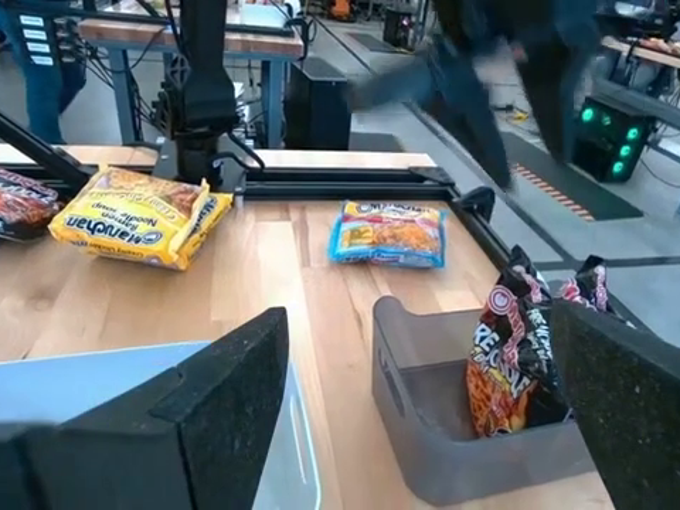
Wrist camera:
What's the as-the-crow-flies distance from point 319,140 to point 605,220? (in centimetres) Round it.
~173 centimetres.

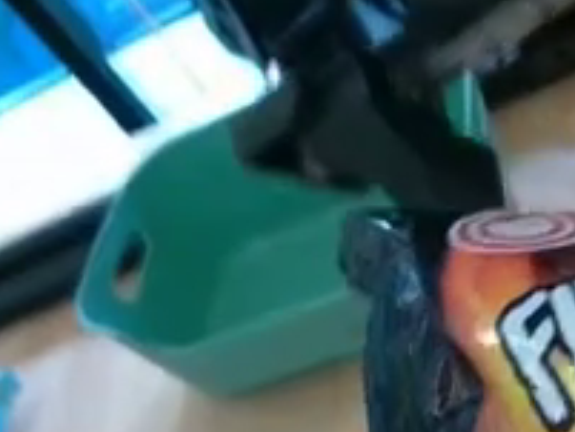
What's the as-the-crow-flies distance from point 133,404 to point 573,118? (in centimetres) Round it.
~29 centimetres.

